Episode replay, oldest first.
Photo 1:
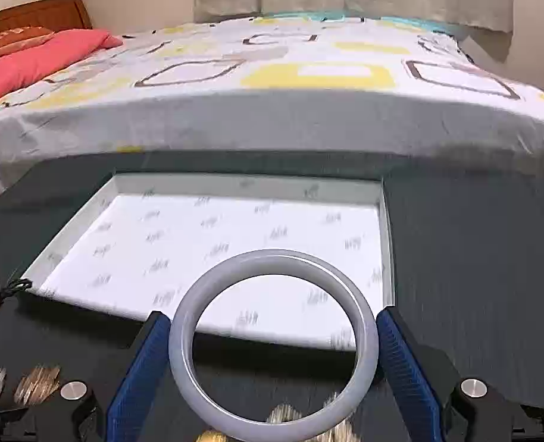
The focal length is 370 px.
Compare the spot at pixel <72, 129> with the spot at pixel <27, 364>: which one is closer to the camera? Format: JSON {"value": "spot at pixel <27, 364>"}
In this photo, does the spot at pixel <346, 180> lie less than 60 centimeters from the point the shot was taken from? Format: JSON {"value": true}
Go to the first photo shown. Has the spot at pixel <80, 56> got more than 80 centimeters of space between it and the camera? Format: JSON {"value": true}
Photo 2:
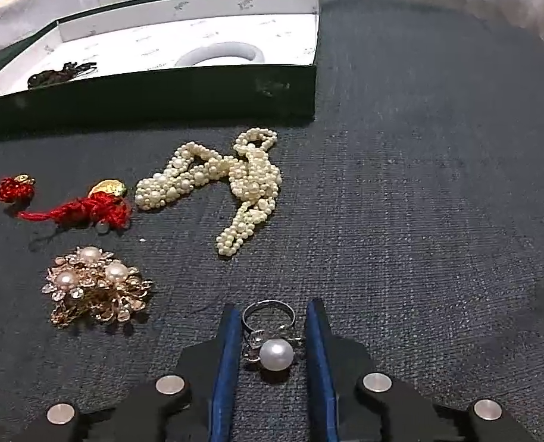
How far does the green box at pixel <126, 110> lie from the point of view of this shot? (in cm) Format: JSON {"value_cm": 21.5}
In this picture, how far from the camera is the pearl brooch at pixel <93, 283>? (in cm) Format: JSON {"value_cm": 12.7}
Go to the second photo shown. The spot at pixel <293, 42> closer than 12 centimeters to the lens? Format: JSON {"value": false}
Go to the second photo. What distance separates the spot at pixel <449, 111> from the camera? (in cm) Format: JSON {"value_cm": 21.3}
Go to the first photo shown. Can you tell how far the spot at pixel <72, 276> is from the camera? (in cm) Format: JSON {"value_cm": 32.3}
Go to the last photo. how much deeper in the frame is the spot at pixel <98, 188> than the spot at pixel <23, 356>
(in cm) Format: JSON {"value_cm": 5.3}
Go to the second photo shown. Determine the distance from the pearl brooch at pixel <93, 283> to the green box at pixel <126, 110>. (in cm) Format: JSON {"value_cm": 13.2}
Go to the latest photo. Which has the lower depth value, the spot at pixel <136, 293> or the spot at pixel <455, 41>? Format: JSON {"value": "spot at pixel <136, 293>"}
